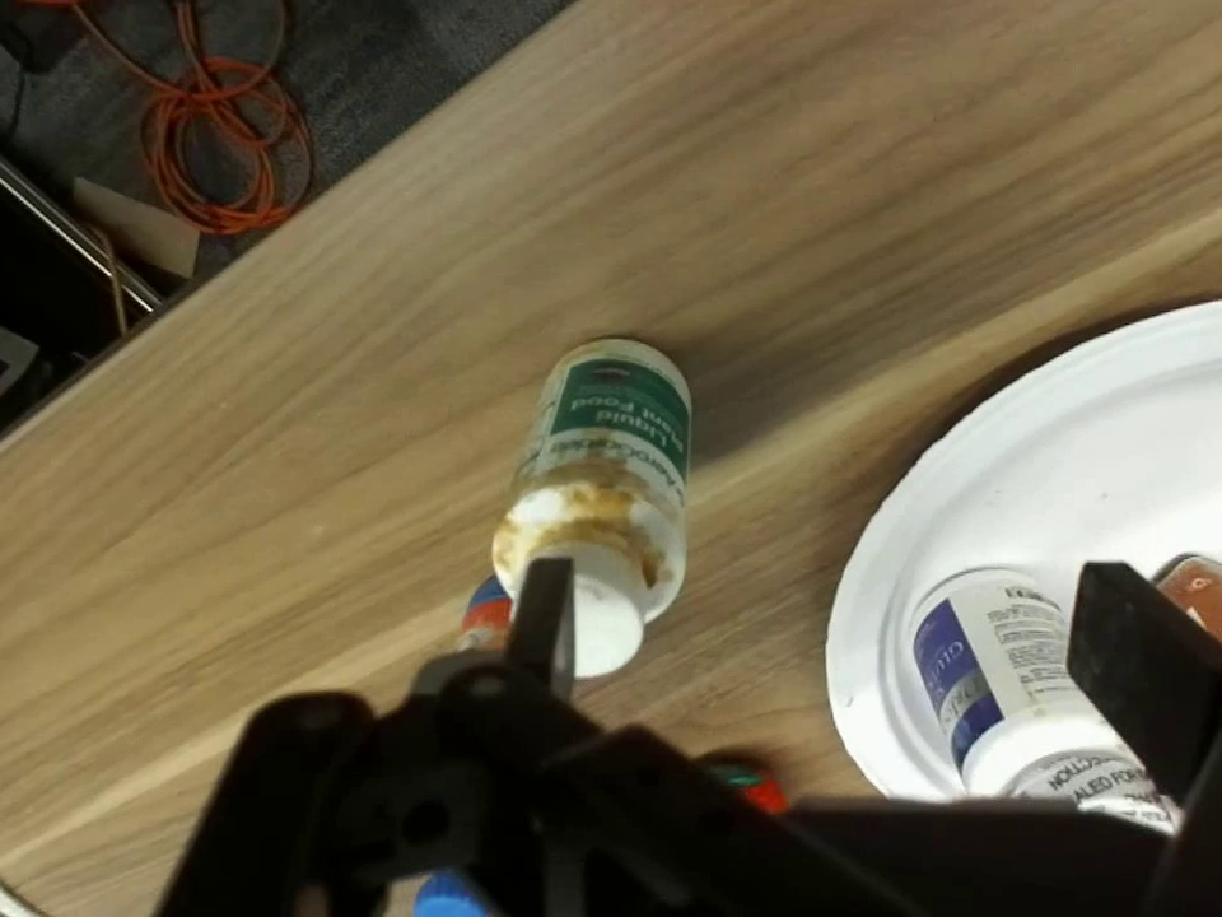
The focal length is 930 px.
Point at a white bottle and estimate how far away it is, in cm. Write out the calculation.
Position in the image: (598, 488)
Opposite edges: (515, 478), (684, 534)
Apparent span = √((684 − 515)² + (534 − 478)²) = 178 px
Real span ≈ 3.8 cm
Depth = focal length × real span / apparent span = 930 × 3.8 / 178 = 19.9 cm
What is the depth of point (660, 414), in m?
0.226
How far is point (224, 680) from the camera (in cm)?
33.1
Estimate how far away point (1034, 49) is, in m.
0.211
